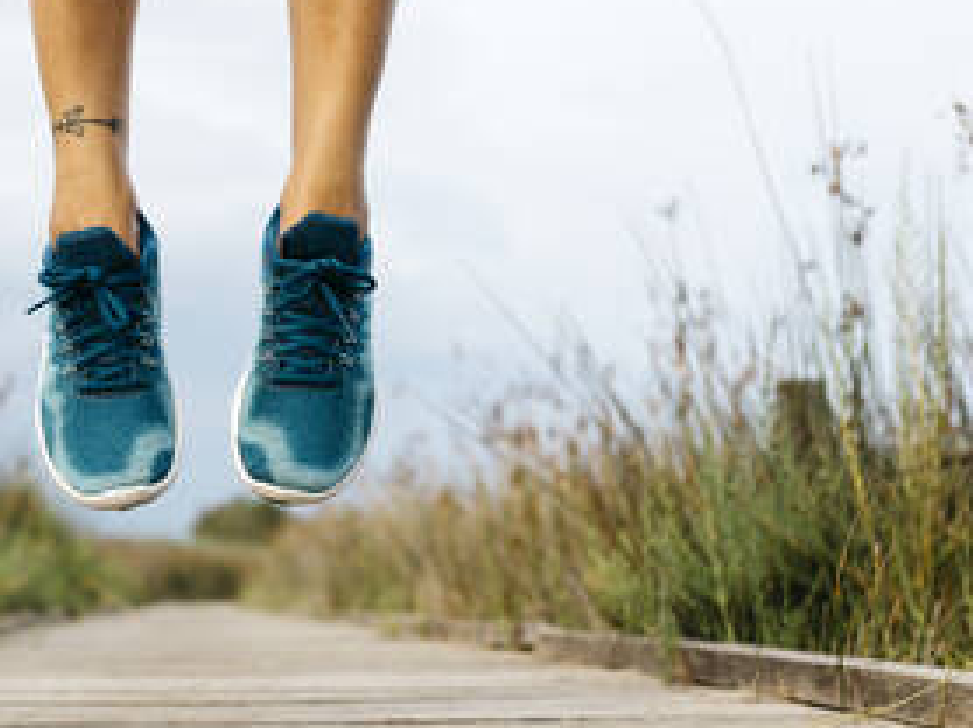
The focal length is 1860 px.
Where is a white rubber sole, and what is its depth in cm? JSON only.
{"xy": [110, 495], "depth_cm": 130.3}
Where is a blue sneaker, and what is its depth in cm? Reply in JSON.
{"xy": [106, 369], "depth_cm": 131.4}
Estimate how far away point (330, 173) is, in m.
1.244
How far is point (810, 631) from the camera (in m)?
1.439
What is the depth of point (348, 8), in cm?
122.0
